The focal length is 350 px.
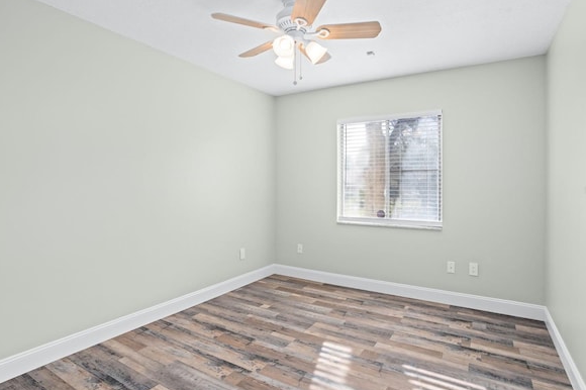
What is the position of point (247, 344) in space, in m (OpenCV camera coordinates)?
(-0.35, 1.15, 2.70)

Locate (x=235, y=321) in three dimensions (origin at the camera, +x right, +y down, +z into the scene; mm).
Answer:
(-510, 1135, 3119)

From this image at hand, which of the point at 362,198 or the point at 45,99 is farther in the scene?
the point at 362,198

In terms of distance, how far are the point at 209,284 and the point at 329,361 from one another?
1.76 metres

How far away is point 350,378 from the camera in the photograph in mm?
2219

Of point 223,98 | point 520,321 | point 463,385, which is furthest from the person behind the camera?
point 223,98

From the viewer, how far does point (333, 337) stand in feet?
9.16

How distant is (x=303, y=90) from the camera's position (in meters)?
4.38

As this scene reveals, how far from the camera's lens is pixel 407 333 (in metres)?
2.86

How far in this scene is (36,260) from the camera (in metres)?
2.34

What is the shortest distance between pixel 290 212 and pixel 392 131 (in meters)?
1.66

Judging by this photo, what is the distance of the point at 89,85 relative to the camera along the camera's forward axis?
8.58 ft

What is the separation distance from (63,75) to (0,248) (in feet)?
4.03

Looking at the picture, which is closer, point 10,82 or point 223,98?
point 10,82

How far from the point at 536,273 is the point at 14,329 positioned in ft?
13.5

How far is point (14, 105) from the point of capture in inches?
87.2

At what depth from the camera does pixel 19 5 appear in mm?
2220

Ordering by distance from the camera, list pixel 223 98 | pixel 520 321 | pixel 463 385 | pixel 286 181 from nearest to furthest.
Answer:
pixel 463 385 < pixel 520 321 < pixel 223 98 < pixel 286 181

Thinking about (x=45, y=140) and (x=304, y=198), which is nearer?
(x=45, y=140)

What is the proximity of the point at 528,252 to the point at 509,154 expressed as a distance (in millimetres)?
926

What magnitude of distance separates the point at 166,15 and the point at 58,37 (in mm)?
760

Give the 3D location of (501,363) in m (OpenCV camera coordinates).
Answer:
(1.44, 1.16, 2.38)

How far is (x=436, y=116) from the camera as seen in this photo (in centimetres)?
363
